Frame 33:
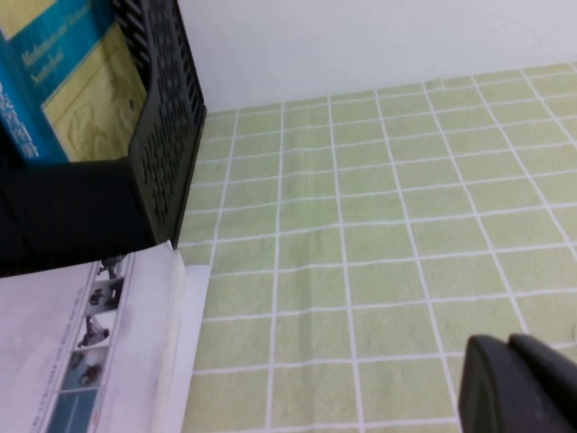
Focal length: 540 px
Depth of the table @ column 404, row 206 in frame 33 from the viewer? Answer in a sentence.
The camera's distance to the table @ column 404, row 206 in frame 33 comes out to 41.6 cm.
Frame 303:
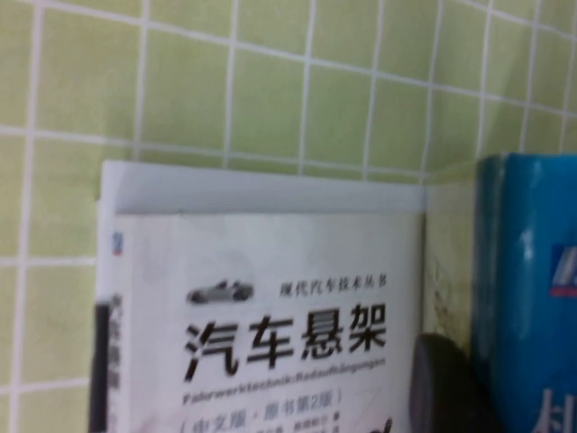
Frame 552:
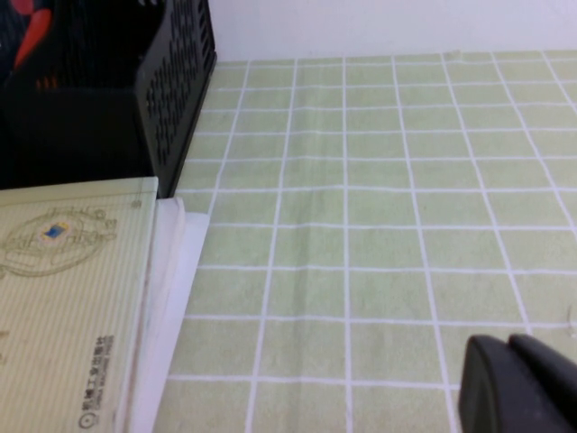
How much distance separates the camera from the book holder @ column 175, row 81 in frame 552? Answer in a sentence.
From where the picture was taken, the book holder @ column 175, row 81 in frame 552 is about 41.3 cm away.
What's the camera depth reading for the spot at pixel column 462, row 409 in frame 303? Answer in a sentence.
The range from the camera to the spot at pixel column 462, row 409 in frame 303 is 8.3 cm.
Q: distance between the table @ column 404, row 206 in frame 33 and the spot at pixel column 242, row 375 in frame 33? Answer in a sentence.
The spot at pixel column 242, row 375 in frame 33 lies at a distance from the table @ column 404, row 206 in frame 33 of about 18.4 cm.
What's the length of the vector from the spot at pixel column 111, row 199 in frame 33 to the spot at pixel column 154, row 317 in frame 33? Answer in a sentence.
The spot at pixel column 154, row 317 in frame 33 lies at a distance from the spot at pixel column 111, row 199 in frame 33 of about 8.3 cm.
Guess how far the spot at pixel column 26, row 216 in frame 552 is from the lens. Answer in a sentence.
The camera's distance to the spot at pixel column 26, row 216 in frame 552 comes out to 30.2 cm.
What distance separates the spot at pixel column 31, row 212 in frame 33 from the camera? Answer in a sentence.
The spot at pixel column 31, row 212 in frame 33 sits 34.0 cm from the camera.
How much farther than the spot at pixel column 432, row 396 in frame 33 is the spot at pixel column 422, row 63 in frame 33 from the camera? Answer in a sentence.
Relative to the spot at pixel column 432, row 396 in frame 33, the spot at pixel column 422, row 63 in frame 33 is further back by 27.2 cm.
